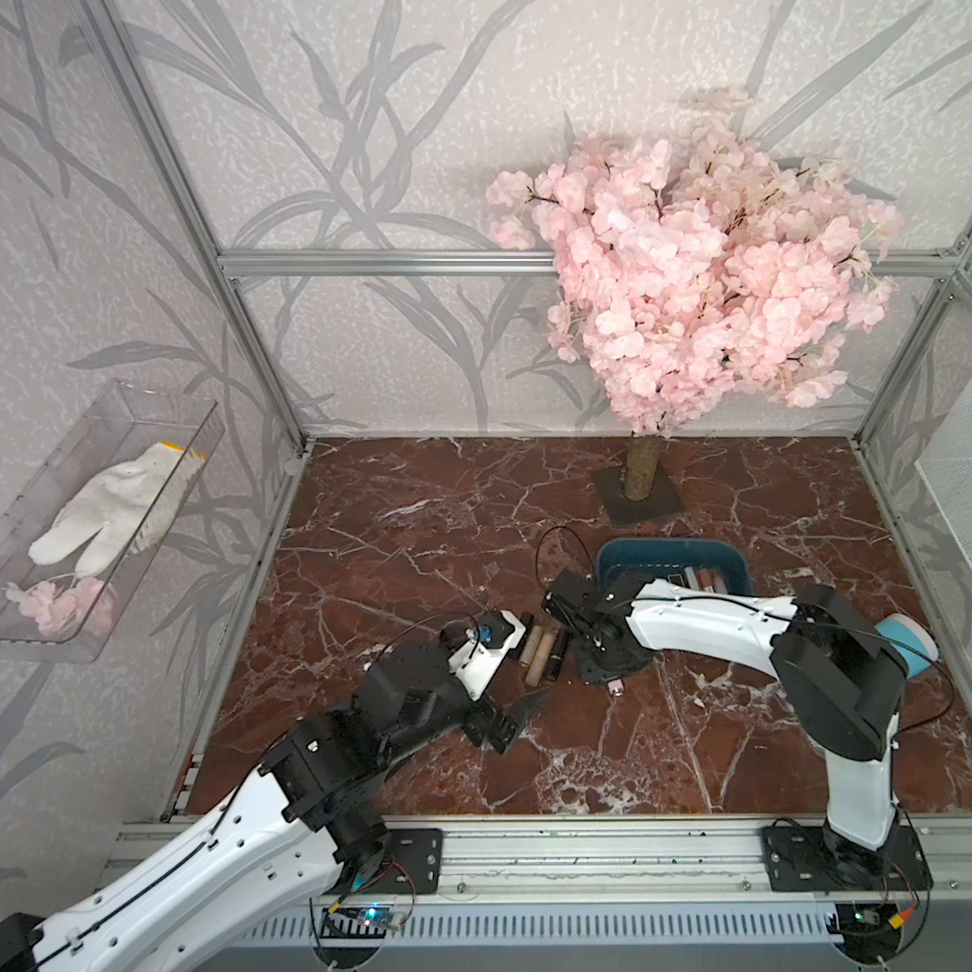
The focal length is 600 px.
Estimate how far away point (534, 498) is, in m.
1.139
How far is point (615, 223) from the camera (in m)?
0.562
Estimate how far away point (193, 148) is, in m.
0.839
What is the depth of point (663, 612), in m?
0.617
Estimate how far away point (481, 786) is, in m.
0.812
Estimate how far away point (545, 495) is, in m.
1.143
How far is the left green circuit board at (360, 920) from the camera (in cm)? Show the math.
Edges: (317, 920), (402, 920)
Physical size ≈ 10.5 cm
Size in the image = 402 − 317 = 85 px
Depth = focal length × physical size ÷ size in the image = 600 × 10.5 ÷ 85 = 74.1 cm
